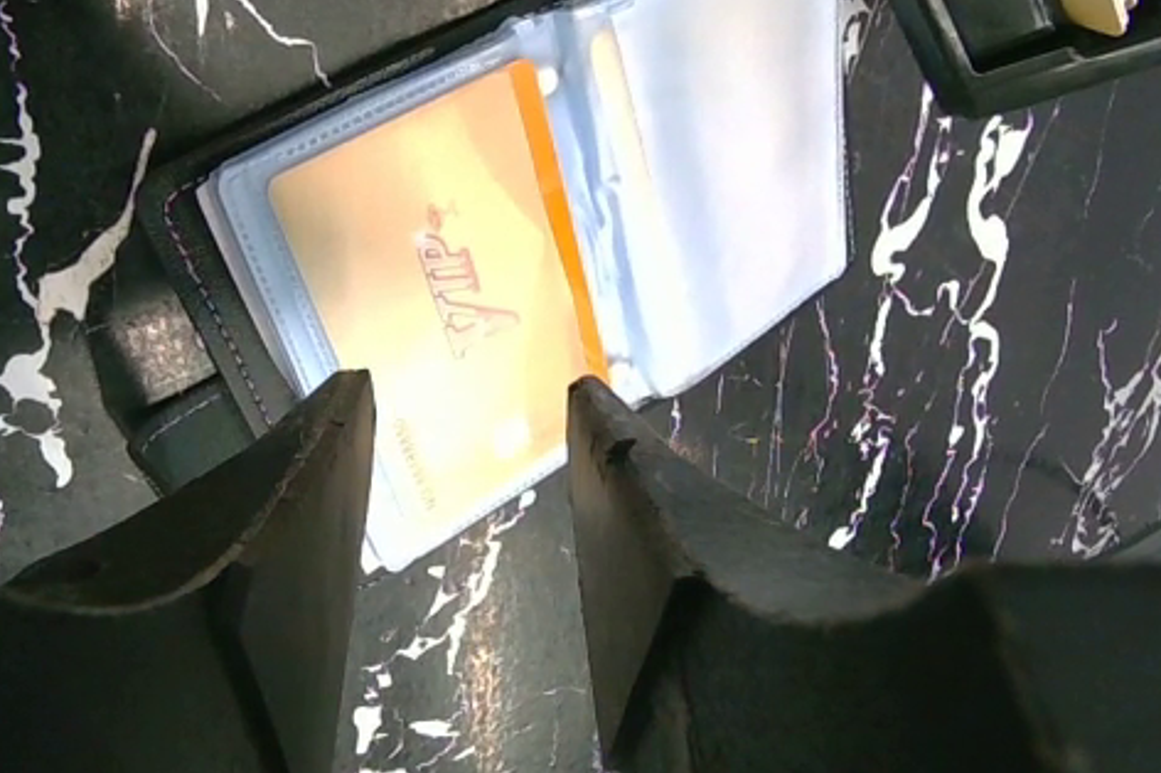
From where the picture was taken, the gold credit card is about 17.4 cm away.
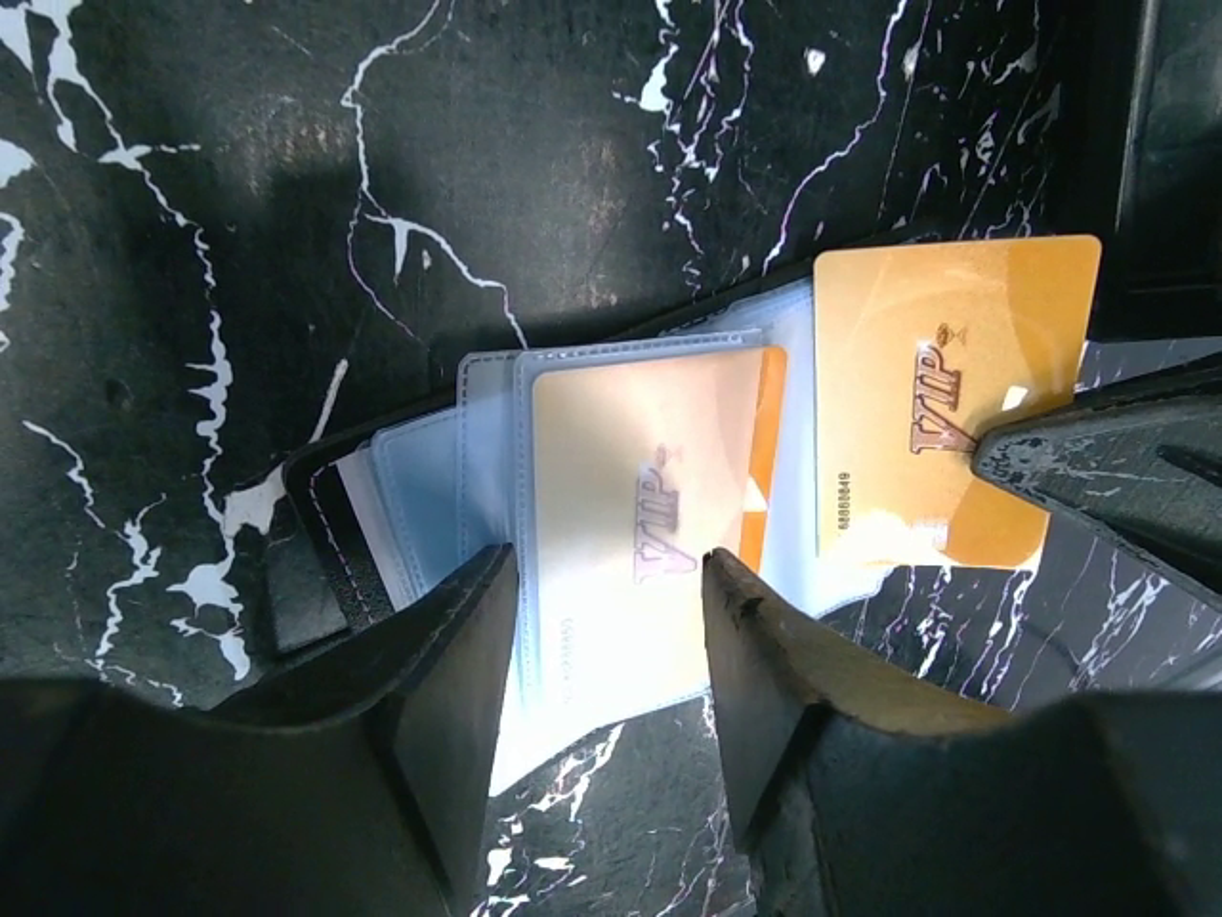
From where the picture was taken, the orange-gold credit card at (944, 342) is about 16.0 cm away.
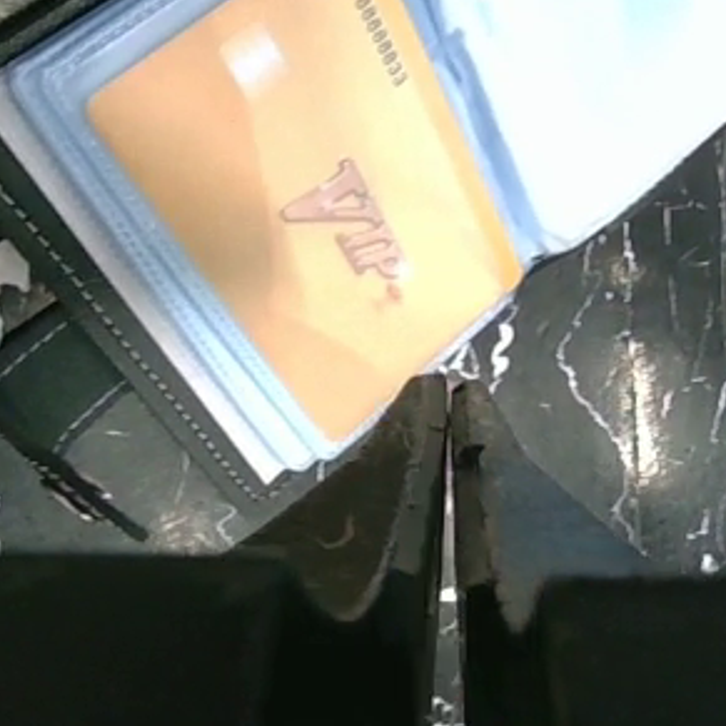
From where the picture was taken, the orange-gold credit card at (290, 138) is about 16.1 cm away.
